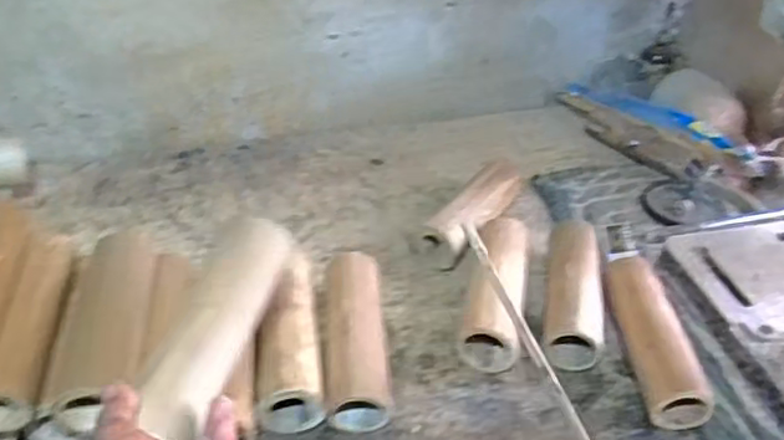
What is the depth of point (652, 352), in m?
0.709
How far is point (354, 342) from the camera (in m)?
0.673
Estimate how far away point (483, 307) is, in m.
0.739
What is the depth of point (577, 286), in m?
0.751
